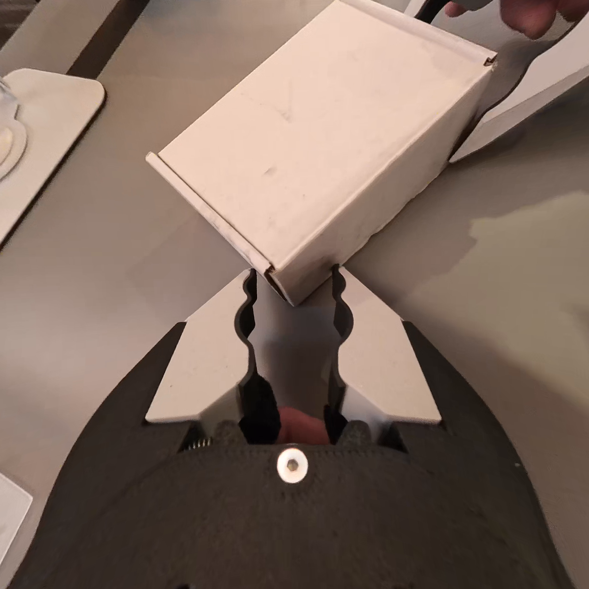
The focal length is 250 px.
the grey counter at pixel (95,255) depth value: 20 cm.
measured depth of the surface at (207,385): 7 cm.
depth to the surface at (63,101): 25 cm.
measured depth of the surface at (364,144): 12 cm.
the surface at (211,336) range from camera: 9 cm.
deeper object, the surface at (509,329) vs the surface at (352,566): The surface at (509,329).
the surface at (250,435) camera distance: 14 cm.
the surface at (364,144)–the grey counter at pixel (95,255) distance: 21 cm.
